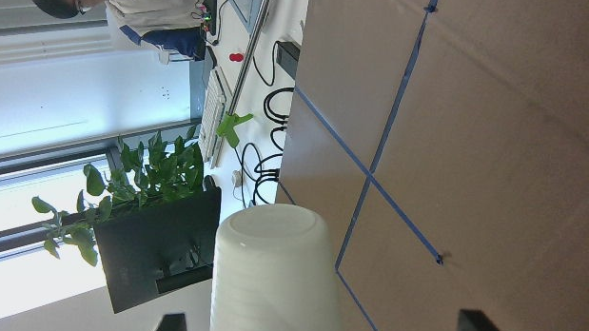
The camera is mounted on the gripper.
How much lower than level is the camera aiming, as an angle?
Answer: ~25 deg
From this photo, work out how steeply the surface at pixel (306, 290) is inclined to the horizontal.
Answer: ~87 deg
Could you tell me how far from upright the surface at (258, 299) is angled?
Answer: ~38 deg
